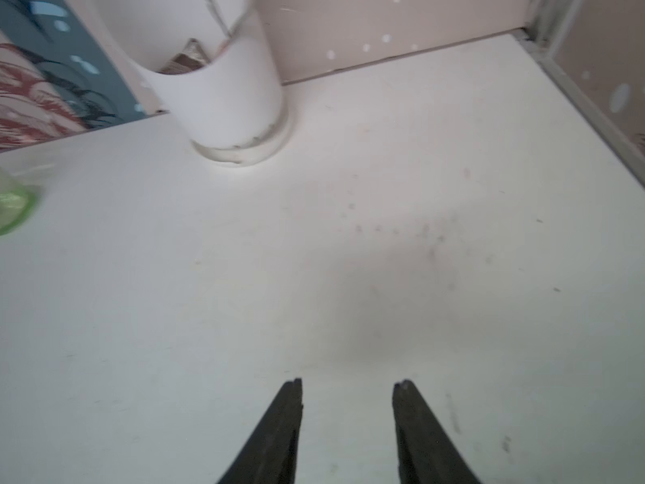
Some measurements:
The spot at (491, 247) is at a depth of 22.0 cm.
The distance from the spot at (374, 80) to the spot at (491, 247) is 24.4 cm.
Between the spot at (232, 405) and the spot at (568, 37), the object deeper in the scene is the spot at (568, 37).
The photo places the spot at (374, 80) at a depth of 34.2 cm.
The spot at (415, 165) sits 27.2 cm from the camera.
Looking through the camera, the spot at (524, 342) is about 18.4 cm away.
From where the picture was taken, the spot at (570, 178) is about 23.9 cm away.
